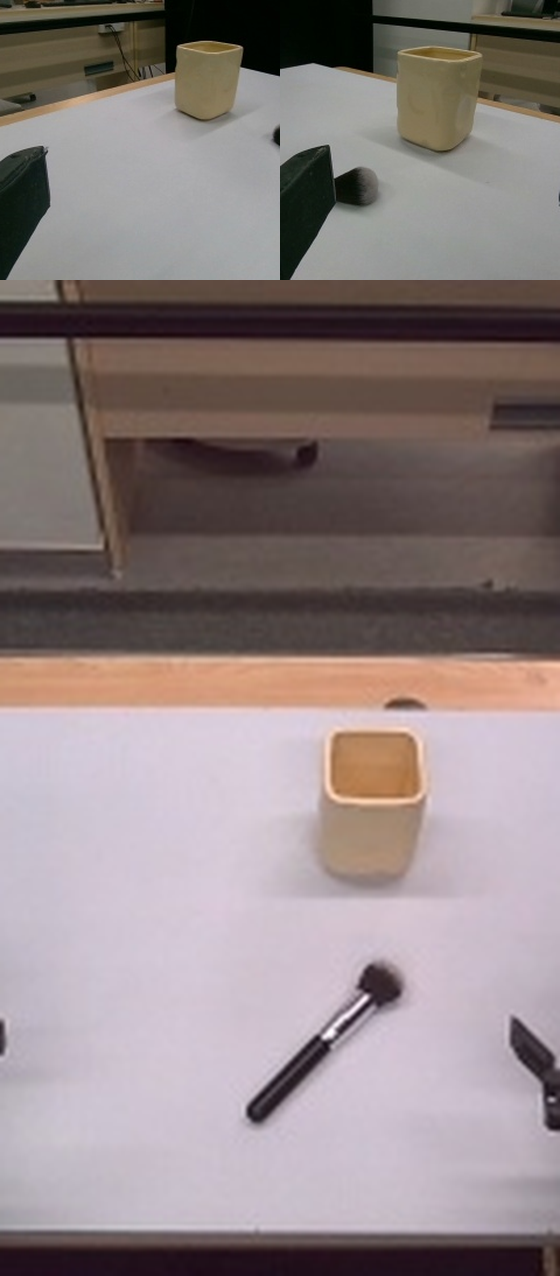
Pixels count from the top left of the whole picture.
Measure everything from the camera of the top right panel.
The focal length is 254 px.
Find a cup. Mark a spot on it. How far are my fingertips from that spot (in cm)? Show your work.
Where the fingertips would meet: at (443, 154), depth ~ 11.2 cm
Cup: at (438, 96), depth ~ 27.0 cm
Forward = object depth - fingertip depth = 27.0 - 11.2 = 15.8 cm
Right of the fingertips ~ 0.6 cm
Down from the fingertips ~ -5.3 cm
Straight-line distance = sqrt(forward**2 + right**2 + down**2) = sqrt(15.8**2 + 0.6**2 + (-5.3)**2) = 16.7 cm
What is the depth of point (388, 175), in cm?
26.4
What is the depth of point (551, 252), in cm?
18.8
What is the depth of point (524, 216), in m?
0.221
